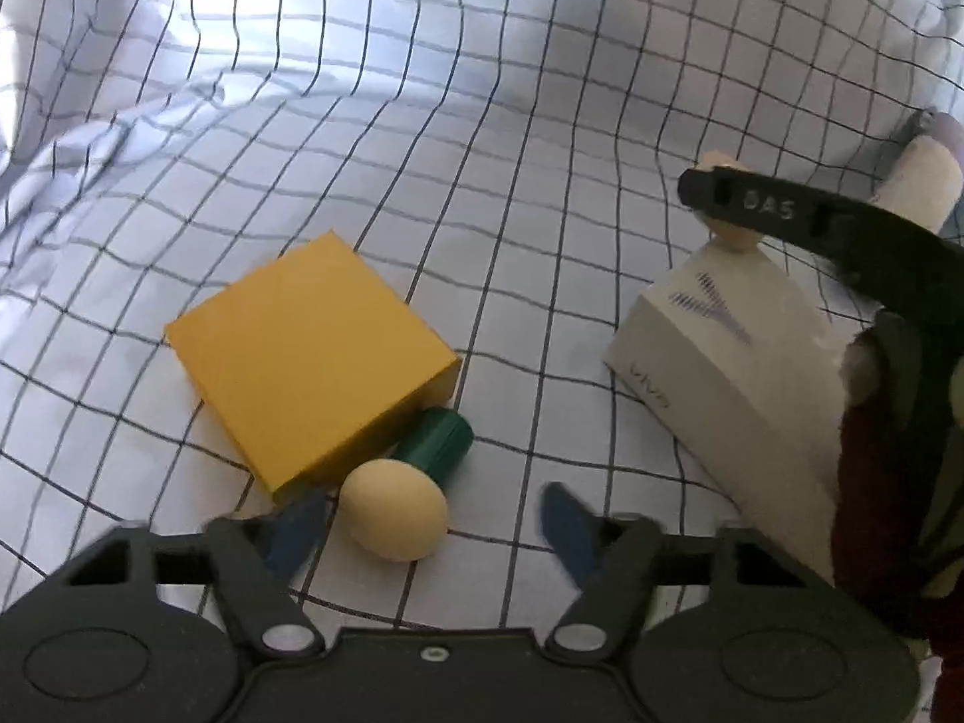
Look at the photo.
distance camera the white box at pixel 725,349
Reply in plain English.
About 6.7 in from the camera.
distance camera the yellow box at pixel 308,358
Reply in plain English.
About 6.8 in from the camera.
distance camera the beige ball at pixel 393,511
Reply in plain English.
About 6.0 in from the camera.
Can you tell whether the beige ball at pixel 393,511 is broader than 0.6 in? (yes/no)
yes
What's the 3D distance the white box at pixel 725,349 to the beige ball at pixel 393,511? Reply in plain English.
It comes to 5.4 in.
